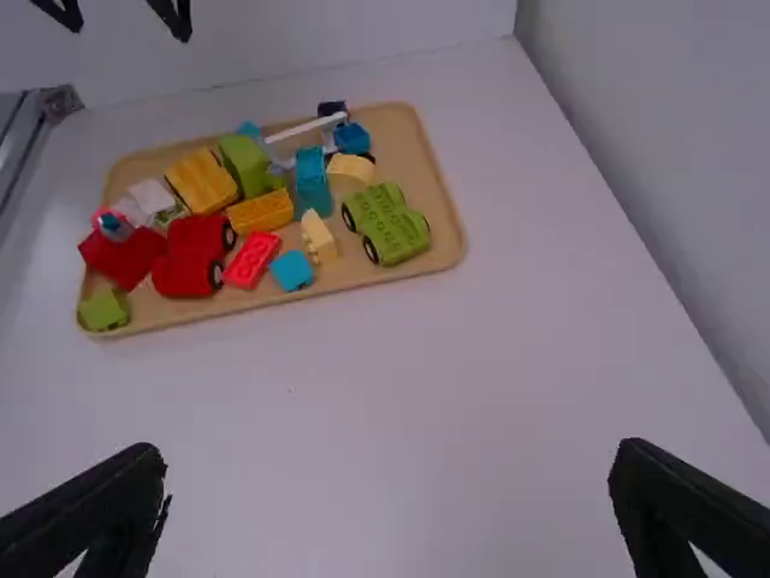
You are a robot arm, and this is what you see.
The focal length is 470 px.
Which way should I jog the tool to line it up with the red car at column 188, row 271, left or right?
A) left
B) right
A

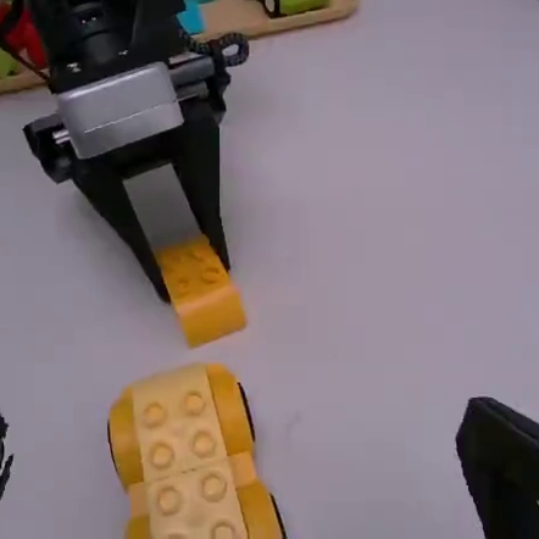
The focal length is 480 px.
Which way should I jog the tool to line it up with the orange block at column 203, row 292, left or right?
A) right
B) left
B

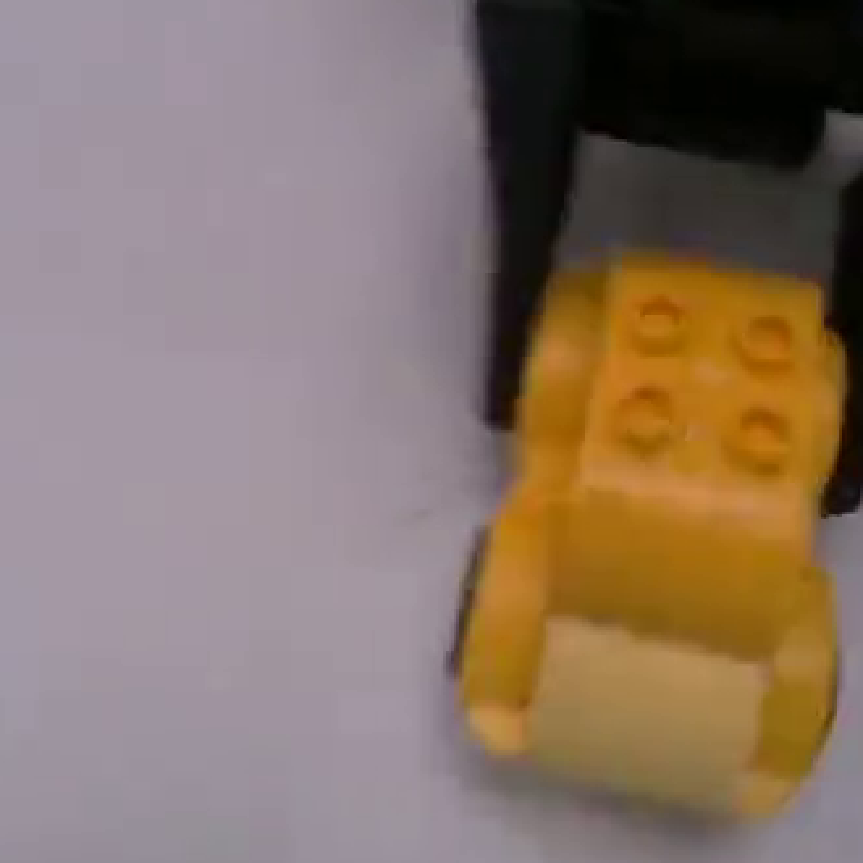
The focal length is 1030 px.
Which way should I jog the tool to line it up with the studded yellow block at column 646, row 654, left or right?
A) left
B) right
B

